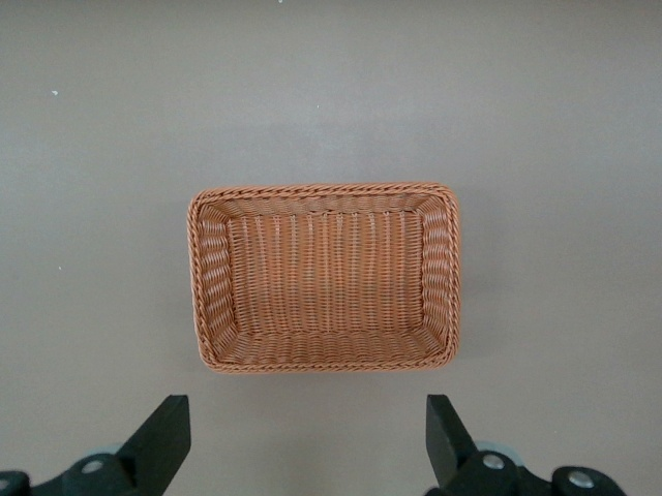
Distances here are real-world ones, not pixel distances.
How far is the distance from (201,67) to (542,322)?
1.970 ft

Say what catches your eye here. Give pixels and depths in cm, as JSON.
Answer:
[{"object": "brown basket", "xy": [323, 279], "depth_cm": 57.3}]

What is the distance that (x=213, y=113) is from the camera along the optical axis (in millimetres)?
544

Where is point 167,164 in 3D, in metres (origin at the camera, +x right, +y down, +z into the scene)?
(-0.232, -0.122, 0.554)

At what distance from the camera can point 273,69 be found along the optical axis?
1.759 ft

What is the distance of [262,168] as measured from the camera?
0.56 m

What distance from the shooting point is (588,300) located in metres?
0.58

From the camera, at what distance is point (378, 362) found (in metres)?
0.52

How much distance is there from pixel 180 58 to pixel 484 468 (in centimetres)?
58.9

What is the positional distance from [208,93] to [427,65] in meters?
0.30

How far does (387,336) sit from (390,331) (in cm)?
1.2

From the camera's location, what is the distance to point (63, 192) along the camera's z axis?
0.56 m

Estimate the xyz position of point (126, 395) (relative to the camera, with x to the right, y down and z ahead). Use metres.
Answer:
(-0.314, 0.216, 0.601)

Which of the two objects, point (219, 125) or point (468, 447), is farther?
point (219, 125)

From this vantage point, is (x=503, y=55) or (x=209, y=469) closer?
(x=503, y=55)

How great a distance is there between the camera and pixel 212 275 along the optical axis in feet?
1.75

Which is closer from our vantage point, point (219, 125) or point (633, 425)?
point (219, 125)

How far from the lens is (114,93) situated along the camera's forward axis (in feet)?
1.77
